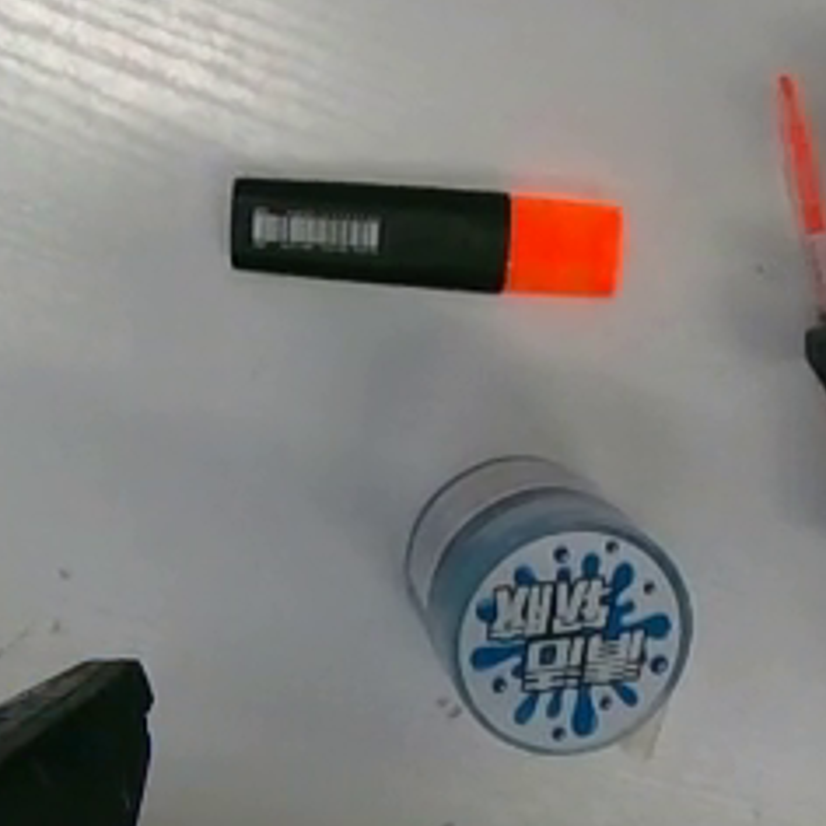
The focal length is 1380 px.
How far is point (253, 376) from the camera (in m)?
0.38
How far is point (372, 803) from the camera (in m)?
0.42
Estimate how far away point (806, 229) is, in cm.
40.6
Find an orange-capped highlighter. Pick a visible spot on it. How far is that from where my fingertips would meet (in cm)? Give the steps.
Where the fingertips would meet: at (510, 701), depth ≈ 14.9 cm
Orange-capped highlighter: at (313, 229), depth ≈ 35.7 cm
Ahead = object depth − fingertip depth = 35.7 − 14.9 = 20.8 cm
Right of the fingertips ≈ -6.0 cm
Down from the fingertips ≈ -9.9 cm
Distance = √(ahead² + right² + down²) = √(20.8² + (-6.0)² + (-9.9)²) = 23.8 cm
